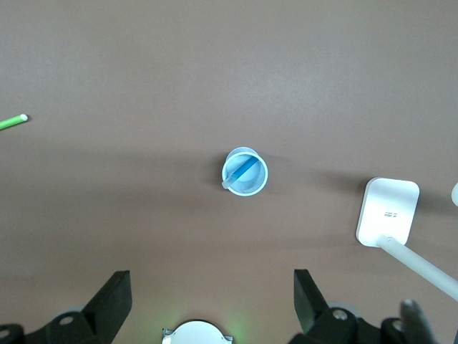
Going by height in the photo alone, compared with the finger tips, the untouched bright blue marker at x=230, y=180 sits higher.
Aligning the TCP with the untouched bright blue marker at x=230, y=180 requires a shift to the right.
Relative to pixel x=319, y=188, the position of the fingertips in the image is lower.
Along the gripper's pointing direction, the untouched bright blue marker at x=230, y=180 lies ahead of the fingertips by 41.5 centimetres.
